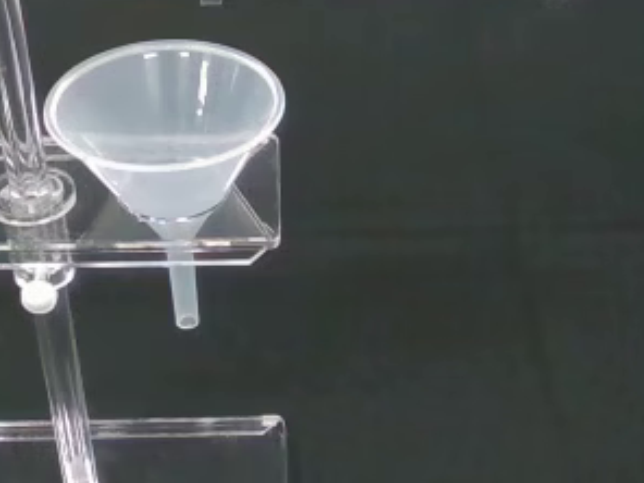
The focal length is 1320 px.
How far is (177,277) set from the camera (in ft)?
1.79

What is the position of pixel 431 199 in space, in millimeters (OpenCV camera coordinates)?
(69, -27, 833)

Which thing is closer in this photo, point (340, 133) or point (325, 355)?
point (325, 355)

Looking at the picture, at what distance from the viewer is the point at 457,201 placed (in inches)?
32.73

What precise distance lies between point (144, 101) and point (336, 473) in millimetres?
224

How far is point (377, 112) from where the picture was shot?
0.91 m

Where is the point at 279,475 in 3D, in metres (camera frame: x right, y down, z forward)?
(-0.021, 0.115, 0.650)

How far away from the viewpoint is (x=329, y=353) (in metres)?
0.72

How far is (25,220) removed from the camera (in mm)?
507

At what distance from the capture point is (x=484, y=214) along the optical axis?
82.1cm

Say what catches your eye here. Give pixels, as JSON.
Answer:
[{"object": "clear funnel", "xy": [166, 131]}]

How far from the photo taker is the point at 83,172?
1.713 feet

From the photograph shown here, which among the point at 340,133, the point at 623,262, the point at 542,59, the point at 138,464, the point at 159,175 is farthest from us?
the point at 542,59

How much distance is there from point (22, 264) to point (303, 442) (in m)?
0.22

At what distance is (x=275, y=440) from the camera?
0.67m

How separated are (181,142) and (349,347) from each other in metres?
0.23

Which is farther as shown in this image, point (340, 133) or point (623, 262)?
point (340, 133)

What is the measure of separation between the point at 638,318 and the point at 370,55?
0.32 m
